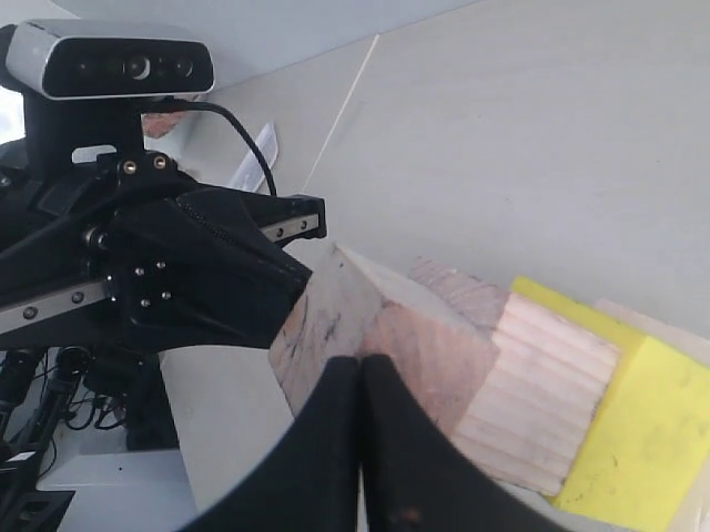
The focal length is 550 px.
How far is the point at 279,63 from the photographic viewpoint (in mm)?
1232

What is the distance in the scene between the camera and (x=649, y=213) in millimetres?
347

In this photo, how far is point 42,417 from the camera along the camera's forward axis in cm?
109.4

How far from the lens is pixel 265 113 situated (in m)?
1.22

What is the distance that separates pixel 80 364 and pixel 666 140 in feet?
3.45

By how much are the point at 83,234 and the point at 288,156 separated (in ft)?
2.52

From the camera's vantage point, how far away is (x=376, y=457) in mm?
82

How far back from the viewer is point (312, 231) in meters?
0.30

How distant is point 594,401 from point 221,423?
65.6 cm

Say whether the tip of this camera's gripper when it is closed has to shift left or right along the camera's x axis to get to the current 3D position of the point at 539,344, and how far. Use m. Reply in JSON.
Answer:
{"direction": "right", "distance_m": 0.051}

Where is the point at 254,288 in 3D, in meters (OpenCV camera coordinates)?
(-0.040, 0.019, 0.222)

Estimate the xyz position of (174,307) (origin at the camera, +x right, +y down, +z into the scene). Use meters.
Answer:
(-0.075, 0.027, 0.230)

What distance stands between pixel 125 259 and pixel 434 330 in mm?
138

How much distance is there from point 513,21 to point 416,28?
0.706ft

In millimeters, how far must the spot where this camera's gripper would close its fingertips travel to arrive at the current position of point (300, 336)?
39

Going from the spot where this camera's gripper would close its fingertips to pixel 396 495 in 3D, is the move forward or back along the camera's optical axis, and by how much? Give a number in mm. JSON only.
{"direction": "back", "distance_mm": 52}

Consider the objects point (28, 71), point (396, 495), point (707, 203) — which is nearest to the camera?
point (396, 495)

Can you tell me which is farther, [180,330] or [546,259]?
[546,259]

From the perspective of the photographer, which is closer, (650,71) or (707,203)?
(707,203)

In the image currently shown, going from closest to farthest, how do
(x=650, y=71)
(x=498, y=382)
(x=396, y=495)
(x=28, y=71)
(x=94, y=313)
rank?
(x=396, y=495) → (x=498, y=382) → (x=28, y=71) → (x=94, y=313) → (x=650, y=71)

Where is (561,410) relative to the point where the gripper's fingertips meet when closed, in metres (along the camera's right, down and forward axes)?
(0.061, 0.016, 0.044)

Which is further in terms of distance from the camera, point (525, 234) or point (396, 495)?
point (525, 234)

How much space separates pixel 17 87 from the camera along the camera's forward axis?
8.48 inches

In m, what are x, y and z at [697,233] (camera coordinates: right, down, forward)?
(0.197, -0.006, 0.317)

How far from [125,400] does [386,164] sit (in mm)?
817

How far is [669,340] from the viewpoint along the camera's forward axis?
0.724ft

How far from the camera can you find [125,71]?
0.22 meters
